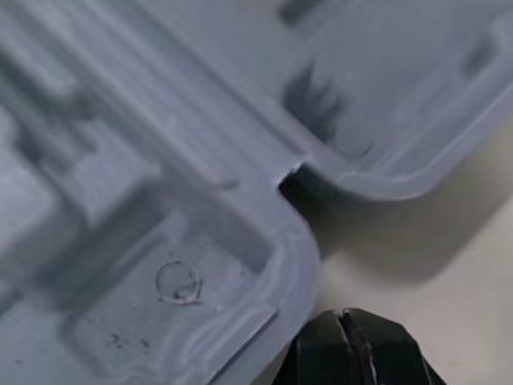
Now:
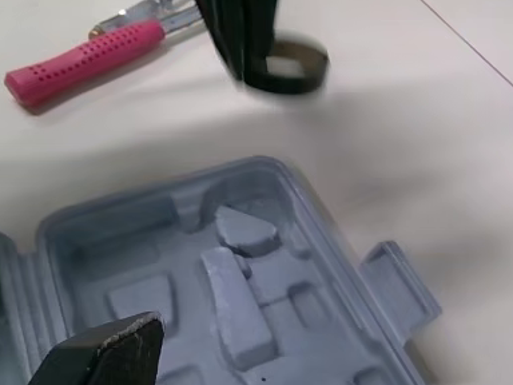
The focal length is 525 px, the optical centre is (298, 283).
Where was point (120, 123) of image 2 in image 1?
out of view
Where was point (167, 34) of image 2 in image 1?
out of view
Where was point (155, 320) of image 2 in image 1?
on the gripper
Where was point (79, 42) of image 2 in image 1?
out of view
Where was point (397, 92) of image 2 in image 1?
out of view
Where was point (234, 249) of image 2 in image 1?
out of view
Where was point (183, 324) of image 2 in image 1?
out of view
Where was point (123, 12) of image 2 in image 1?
out of view
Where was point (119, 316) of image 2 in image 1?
out of view
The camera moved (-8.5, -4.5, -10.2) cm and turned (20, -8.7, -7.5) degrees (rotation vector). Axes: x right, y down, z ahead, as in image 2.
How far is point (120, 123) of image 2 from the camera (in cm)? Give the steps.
Same point in image 1: out of view, so can't triangulate
Depth ~ 29.6 cm
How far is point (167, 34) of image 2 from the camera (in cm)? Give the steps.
Same point in image 1: out of view, so can't triangulate
Depth ~ 34.1 cm
